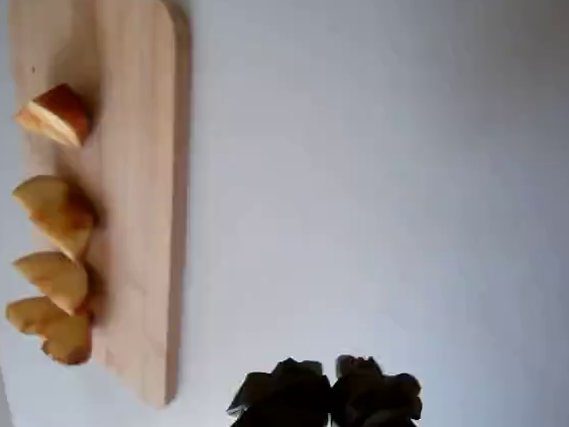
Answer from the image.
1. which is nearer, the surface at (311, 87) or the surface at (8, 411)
That would be the surface at (311, 87).
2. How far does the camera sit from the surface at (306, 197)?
I'd estimate 5.4 inches.
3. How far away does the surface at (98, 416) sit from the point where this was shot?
I'd say 11.2 inches.
